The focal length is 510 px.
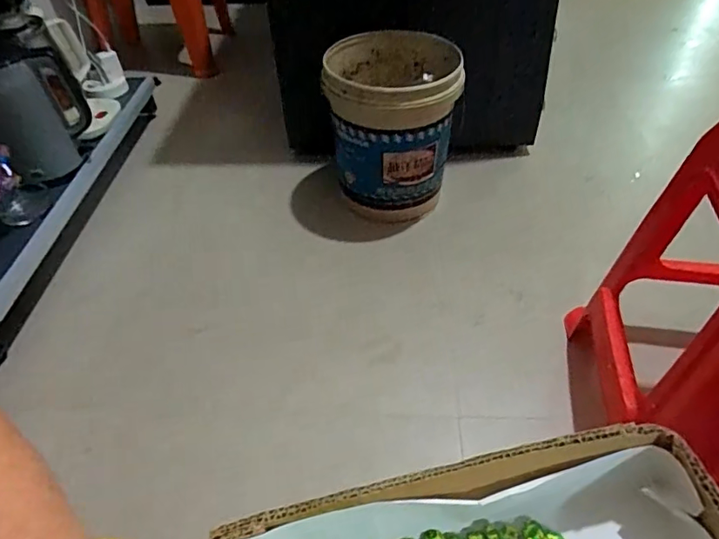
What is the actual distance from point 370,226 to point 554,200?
0.422 m

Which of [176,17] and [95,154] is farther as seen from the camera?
[176,17]

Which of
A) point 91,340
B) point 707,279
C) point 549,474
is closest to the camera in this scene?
point 549,474

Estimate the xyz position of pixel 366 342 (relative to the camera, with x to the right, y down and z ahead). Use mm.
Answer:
(12, 132, 923)

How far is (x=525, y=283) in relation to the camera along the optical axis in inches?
38.93

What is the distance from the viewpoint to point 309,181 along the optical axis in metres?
1.199

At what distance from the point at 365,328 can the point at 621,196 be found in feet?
2.301

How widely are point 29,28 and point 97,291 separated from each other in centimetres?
51.9

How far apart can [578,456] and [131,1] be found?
1960mm

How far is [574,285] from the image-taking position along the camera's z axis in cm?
97.2

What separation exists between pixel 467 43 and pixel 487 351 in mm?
631

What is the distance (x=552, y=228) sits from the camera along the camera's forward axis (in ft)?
3.571

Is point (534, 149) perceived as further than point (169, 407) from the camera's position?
Yes

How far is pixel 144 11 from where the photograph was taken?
187.7cm

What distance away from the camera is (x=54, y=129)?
3.334 ft

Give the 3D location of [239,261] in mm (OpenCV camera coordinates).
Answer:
(-268, -18, 1133)

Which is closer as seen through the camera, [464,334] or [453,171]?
[464,334]

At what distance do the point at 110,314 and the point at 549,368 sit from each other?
2.683 ft

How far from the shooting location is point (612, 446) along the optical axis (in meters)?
0.285

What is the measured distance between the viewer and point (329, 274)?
3.417 feet

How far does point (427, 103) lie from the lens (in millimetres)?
928

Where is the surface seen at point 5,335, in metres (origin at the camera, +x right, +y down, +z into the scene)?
(-0.593, 0.110, 0.849)

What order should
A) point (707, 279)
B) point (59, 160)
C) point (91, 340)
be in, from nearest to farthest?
1. point (707, 279)
2. point (91, 340)
3. point (59, 160)
